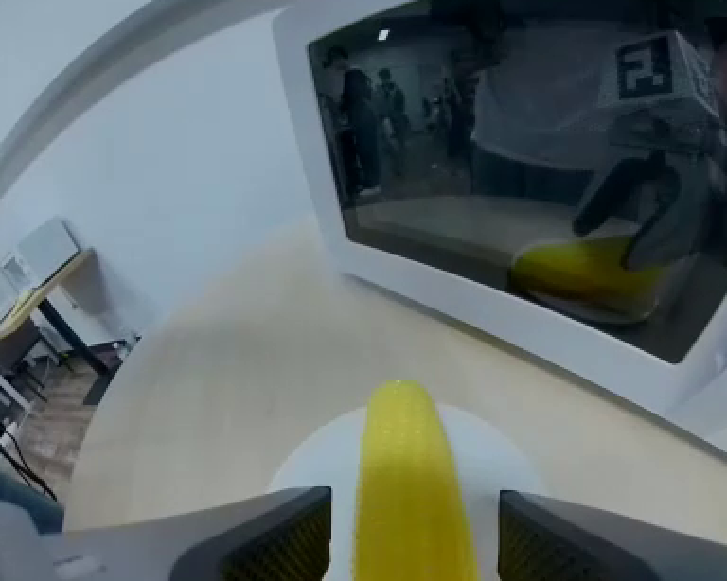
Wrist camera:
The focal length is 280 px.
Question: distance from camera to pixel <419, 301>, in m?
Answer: 0.246 metres

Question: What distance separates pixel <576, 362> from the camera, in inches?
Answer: 5.8 inches

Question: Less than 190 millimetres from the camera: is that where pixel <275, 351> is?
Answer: No

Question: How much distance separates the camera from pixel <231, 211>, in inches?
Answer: 26.9 inches

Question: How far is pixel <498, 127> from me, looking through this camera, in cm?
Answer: 13.3 centimetres

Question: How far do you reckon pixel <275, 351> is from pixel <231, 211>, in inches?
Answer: 21.6 inches

